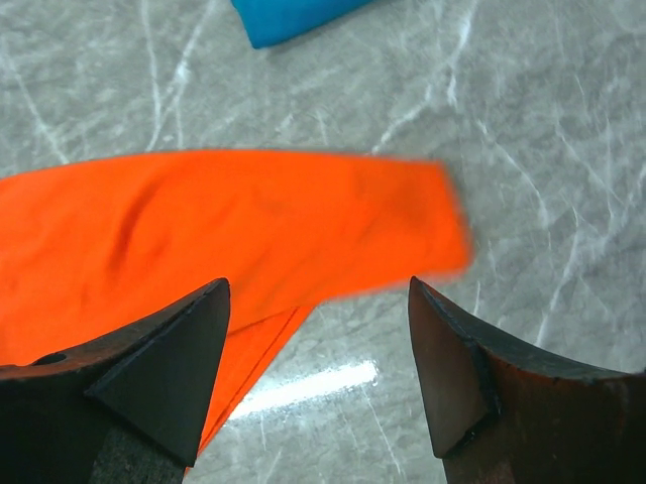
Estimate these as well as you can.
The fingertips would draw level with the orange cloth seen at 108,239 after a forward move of 13.2cm.
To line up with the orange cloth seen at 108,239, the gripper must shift left.
